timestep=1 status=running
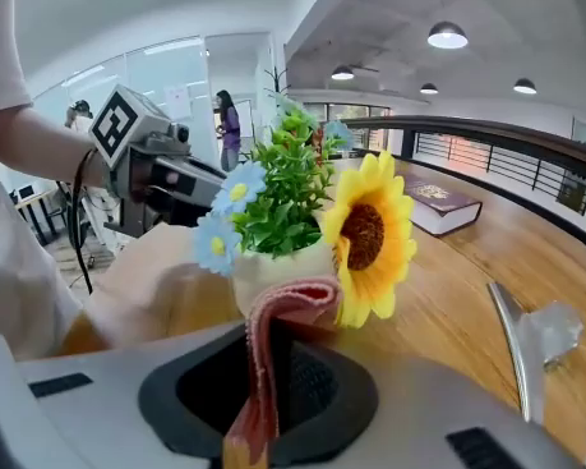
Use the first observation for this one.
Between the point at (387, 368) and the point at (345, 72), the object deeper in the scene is the point at (345, 72).
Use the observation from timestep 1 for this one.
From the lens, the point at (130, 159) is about 14cm away.
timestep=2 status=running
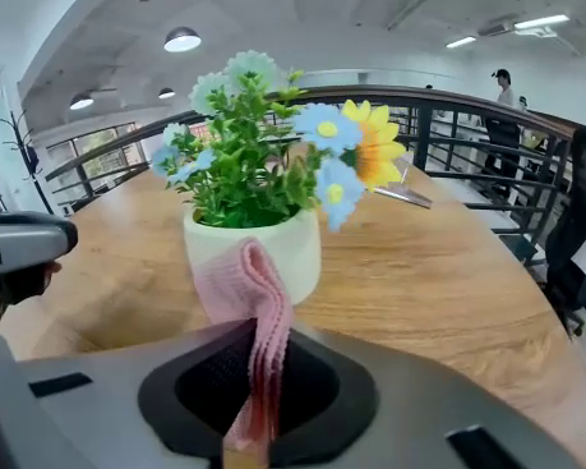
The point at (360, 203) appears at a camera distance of 32cm.
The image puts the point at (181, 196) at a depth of 40cm.
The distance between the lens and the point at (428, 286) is 18cm.
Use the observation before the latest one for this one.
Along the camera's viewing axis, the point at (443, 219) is 27cm out.
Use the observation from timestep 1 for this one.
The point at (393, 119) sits 93cm from the camera.
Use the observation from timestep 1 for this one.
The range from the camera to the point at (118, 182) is 14cm.
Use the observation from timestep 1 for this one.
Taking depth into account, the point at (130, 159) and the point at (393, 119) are 121cm apart.
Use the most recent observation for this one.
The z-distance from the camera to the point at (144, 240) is 26cm.
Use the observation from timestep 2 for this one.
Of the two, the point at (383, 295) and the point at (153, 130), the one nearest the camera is the point at (383, 295).
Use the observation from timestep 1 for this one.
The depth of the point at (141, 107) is 13cm.
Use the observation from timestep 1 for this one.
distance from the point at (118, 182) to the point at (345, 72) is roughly 507cm
